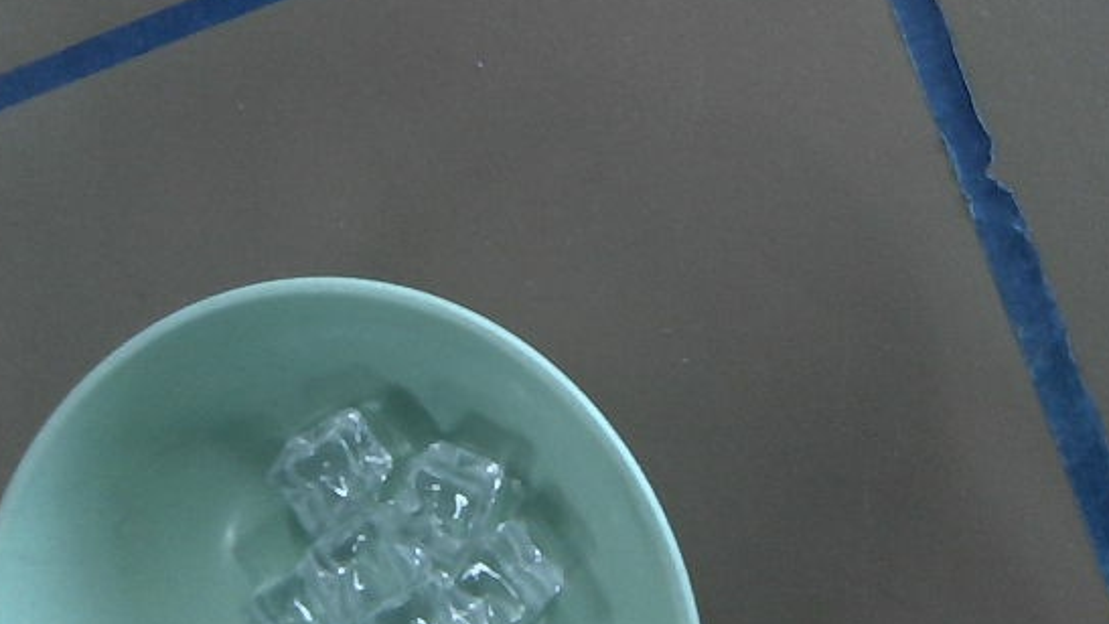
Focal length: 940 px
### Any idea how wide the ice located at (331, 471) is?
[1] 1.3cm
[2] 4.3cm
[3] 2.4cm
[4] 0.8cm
[3]

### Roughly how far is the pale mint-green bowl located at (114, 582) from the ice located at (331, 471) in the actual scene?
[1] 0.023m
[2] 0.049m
[2]

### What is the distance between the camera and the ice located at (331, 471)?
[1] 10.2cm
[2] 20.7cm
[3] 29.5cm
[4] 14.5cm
[2]

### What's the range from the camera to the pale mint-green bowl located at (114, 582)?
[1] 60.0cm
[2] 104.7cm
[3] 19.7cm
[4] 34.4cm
[3]

